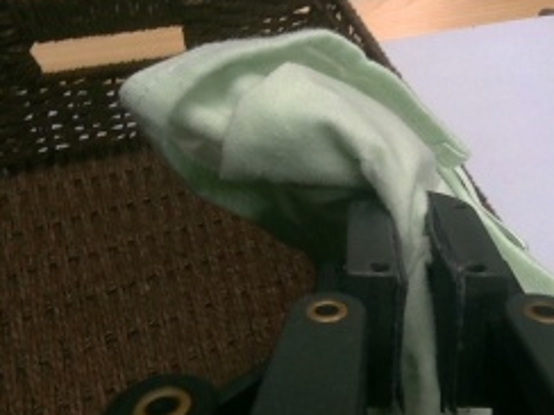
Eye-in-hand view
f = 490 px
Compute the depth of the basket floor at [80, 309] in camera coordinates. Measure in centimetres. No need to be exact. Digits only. 29
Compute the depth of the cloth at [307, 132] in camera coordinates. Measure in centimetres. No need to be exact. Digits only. 10
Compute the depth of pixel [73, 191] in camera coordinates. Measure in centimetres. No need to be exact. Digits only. 34
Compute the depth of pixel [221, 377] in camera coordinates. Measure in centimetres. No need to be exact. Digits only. 27
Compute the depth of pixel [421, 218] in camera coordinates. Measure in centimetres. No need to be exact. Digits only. 10
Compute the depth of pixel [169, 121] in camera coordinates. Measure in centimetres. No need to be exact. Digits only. 11
